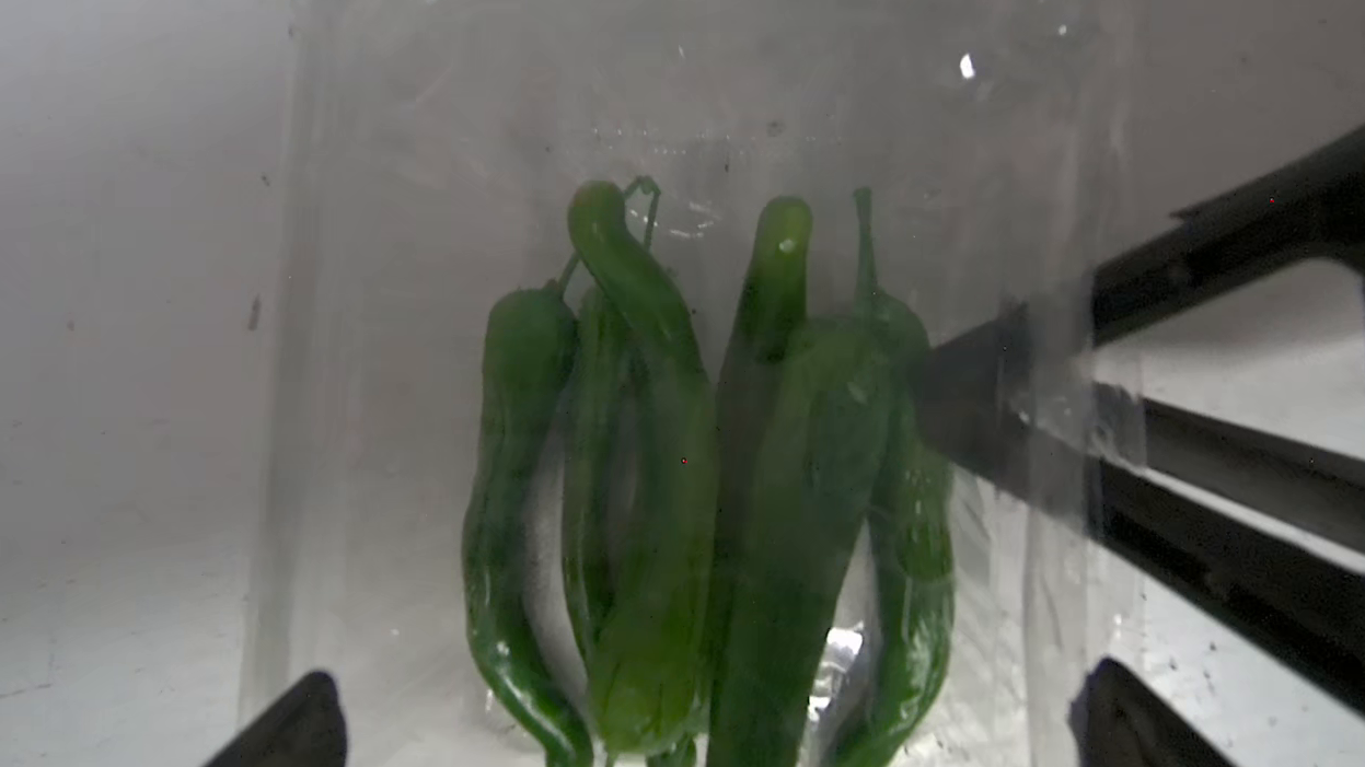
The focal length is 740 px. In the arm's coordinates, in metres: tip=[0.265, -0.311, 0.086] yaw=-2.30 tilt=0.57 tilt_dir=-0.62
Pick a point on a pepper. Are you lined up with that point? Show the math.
Pepper: pixel (853, 756)
Where the gripper would land: (708, 609)
Gap right in the image ≈ 0.028 m
Gap up in the image ≈ -0.031 m
Image right, in the arm's axes = (cos(yaw), sin(yaw)) = (cos(-2.30), sin(-2.30)) = (-0.666, -0.746)
Image up, in the arm's axes = (-sin(yaw), cos(yaw)) = (0.746, -0.666)
Move = gap right * image right + gap up * image up = 0.028 * (-0.666, -0.746) + (-0.031) * (0.746, -0.666) = (-0.042, 0.000) m
New position = tip + move = (0.265, -0.311) + (-0.042, 0.000) = (0.223, -0.311) m
Length of the move = sqrt((-0.042)^2 + 0.000^2) = 0.042 m
Lined up (within 0.02 m)? 0.042 >= 0.02, so no
